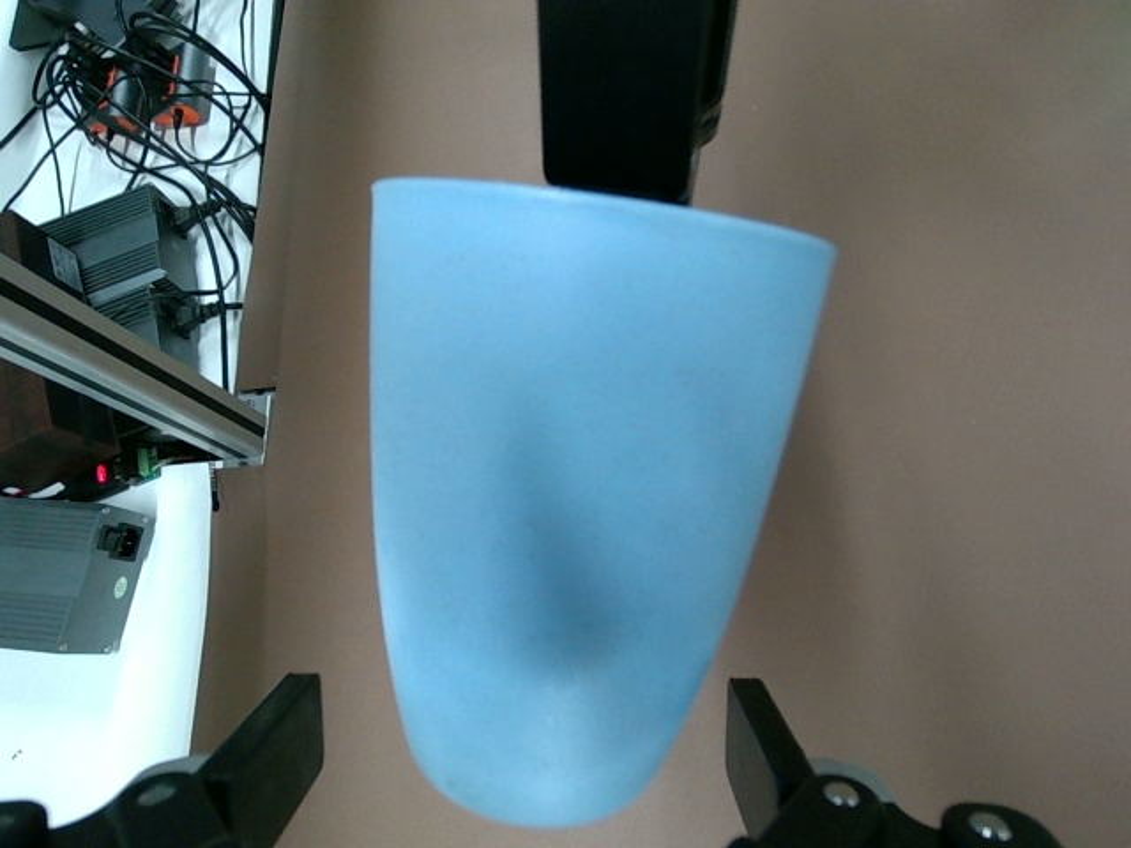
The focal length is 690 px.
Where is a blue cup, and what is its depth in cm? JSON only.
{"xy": [587, 354], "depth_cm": 9.8}
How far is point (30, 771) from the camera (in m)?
0.544
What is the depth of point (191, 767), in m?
0.115
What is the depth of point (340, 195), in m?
0.688
